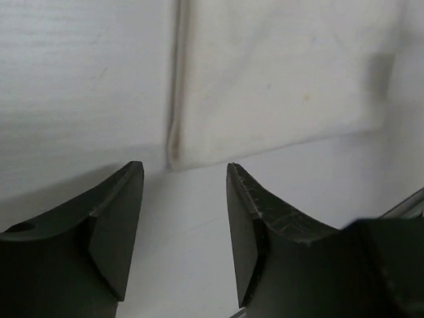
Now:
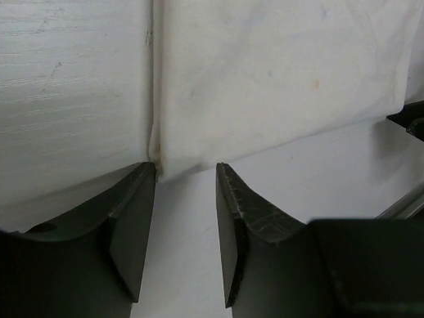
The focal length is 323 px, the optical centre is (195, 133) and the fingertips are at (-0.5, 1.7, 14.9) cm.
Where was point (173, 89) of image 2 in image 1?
[192, 94]
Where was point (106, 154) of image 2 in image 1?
[131, 150]
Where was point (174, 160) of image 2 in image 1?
[190, 154]
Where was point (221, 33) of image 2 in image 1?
[231, 51]
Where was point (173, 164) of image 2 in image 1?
[188, 158]
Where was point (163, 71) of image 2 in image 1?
[182, 80]
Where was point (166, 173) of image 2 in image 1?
[181, 167]
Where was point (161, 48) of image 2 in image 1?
[182, 62]
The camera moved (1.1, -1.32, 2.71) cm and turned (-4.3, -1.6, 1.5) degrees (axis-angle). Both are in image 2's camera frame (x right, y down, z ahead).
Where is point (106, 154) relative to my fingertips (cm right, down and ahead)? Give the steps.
Match in image 1: (131, 150)
Lens distortion: small
Without the rotation = (131, 150) rotated by (4.3, 1.6, -1.5) degrees = (141, 127)
Parallax in x = 141 − 106 = 35 px
Pixels from centre = 141 − 195 = -54 px
Depth = (focal length × move right − pixels from centre × move ahead) / parallax = (323 × 1.1 − (-54) × 2.71) / 35 = (355.3 − (-146.34)) / 35 = 501.64 / 35 = 14.3 cm
Right of the camera = (x − centre x) × depth / focal length = (106 − 195) × 14.3 / 323 = -3.9 cm
Down from the camera = (y − centre y) × depth / focal length = (154 − 133) × 14.3 / 323 = 0.9 cm
From the fingertips = (right, down, depth) − fingertips = (-3.9, 0.9, 14.3) − (-0.5, 1.7, 14.9) = (-3.4, -0.8, -0.6) cm
If I closed now, would that point be between the fingertips? maybe
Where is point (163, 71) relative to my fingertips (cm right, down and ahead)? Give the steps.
Match in image 1: (182, 80)
Lens distortion: small
Without the rotation = (182, 80) rotated by (4.3, 1.6, -1.5) degrees = (189, 55)
Parallax in x = 189 − 163 = 26 px
Pixels from centre = 189 − 195 = -6 px
Depth = (focal length × move right − pixels from centre × move ahead) / parallax = (323 × 1.1 − (-6) × 2.71) / 26 = (355.3 − (-16.26)) / 26 = 371.56 / 26 = 14.3 cm
Right of the camera = (x − centre x) × depth / focal length = (163 − 195) × 14.3 / 323 = -1.4 cm
Down from the camera = (y − centre y) × depth / focal length = (71 − 133) × 14.3 / 323 = -2.7 cm
From the fingertips = (right, down, depth) − fingertips = (-1.4, -2.7, 14.3) − (-0.5, 1.7, 14.9) = (-0.9, -4.4, -0.6) cm
If I closed now, would that point be between the fingertips? no
